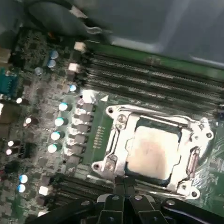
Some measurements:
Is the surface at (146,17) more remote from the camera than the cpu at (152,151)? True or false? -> False.
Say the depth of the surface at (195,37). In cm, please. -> Close to 13.8 centimeters.
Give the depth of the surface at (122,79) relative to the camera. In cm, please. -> It's 18.3 centimeters away.
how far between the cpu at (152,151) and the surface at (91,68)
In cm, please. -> It's about 9.9 centimeters.
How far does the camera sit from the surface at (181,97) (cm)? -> Around 17.6 centimeters.
